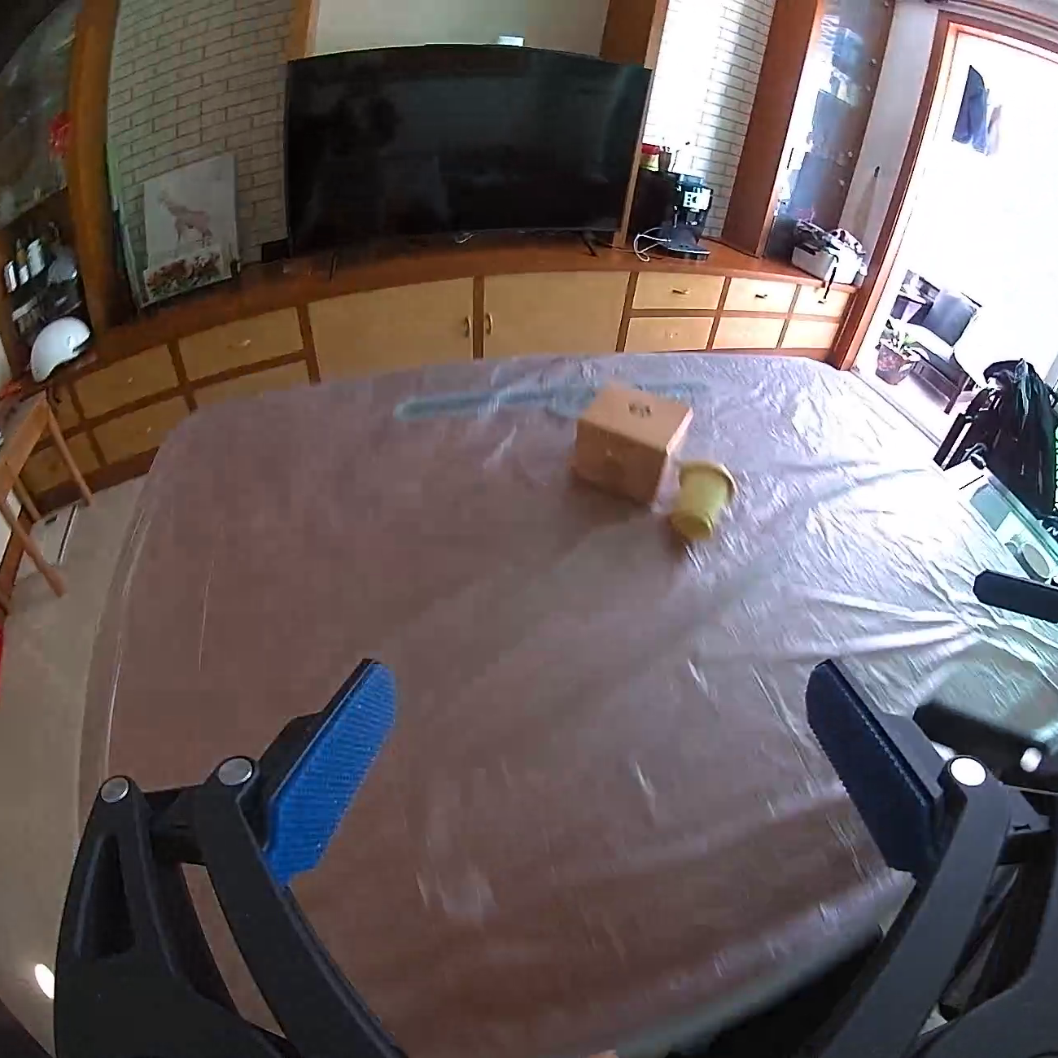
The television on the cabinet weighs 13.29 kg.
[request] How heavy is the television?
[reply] 13.29 kg
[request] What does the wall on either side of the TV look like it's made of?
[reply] It looks like pale brick, or a covering with a brick pattern.
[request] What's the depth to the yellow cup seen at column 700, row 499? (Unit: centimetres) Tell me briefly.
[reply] Close to 28.6 centimetres.
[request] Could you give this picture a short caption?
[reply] A gripper with blue-padded fingers reaches over a covered table in a living room with a large TV.
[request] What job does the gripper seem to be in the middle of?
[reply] It's open and empty above the table, perhaps about to pick up the box or the yellow cup, though the exact task isn't clear.
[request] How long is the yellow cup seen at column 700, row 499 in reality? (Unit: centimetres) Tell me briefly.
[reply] I'd say 5.2 centimetres.
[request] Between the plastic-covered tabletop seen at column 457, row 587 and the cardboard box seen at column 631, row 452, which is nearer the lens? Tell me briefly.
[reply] The plastic-covered tabletop is the nearer one.
